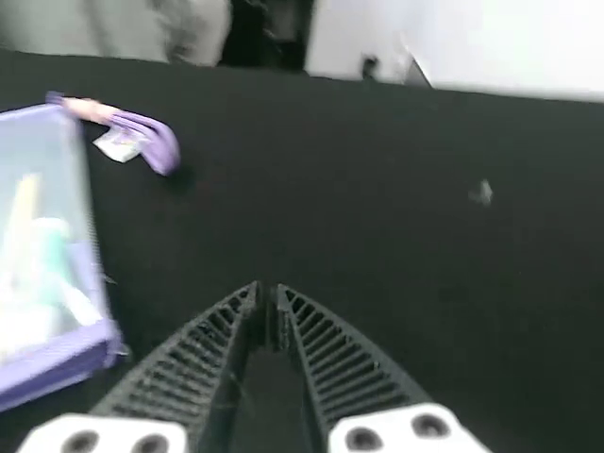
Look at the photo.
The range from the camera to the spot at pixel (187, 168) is 28.3 centimeters.
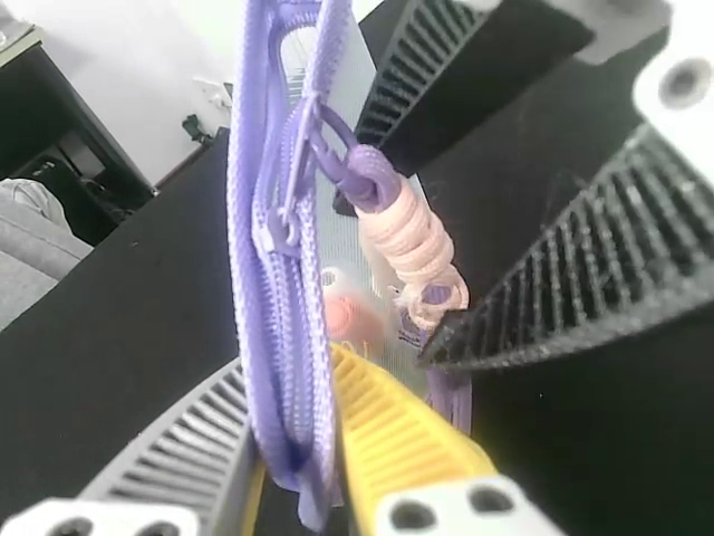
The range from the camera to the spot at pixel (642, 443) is 22.9 centimeters.
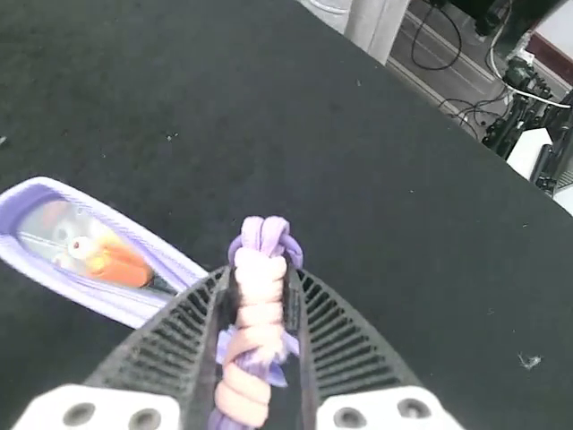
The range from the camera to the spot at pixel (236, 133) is 38.6 centimeters.
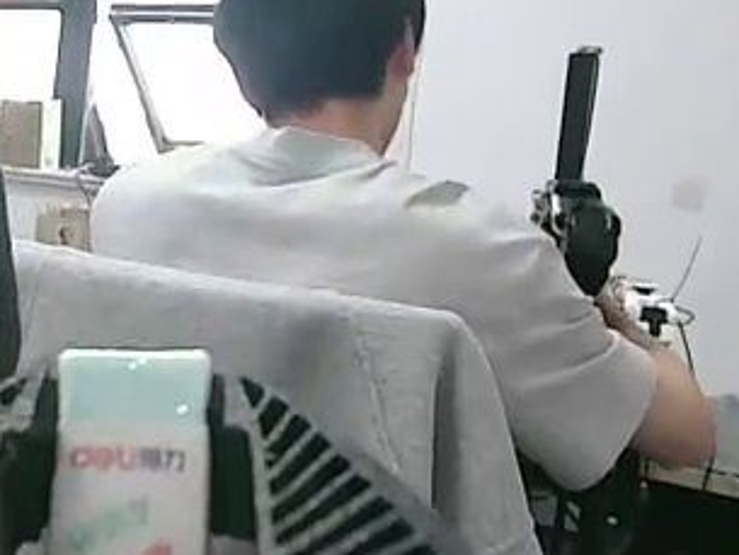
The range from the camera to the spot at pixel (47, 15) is 253.0 centimeters.
